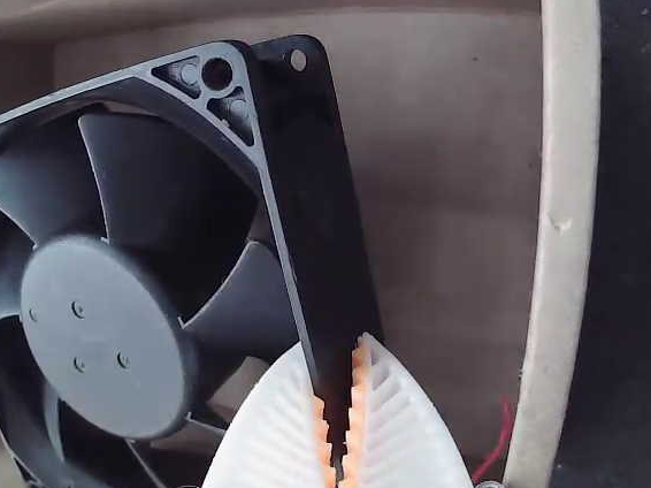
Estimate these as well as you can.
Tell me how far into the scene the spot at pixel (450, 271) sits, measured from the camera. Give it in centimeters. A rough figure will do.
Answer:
16 cm
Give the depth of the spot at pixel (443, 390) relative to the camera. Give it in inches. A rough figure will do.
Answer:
7 in
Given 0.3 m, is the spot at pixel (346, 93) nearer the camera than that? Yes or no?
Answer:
Yes
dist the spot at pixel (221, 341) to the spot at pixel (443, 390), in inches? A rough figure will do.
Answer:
3 in
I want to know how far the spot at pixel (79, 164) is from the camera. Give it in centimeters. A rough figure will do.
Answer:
14 cm
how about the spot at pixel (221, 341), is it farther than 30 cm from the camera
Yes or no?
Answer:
No
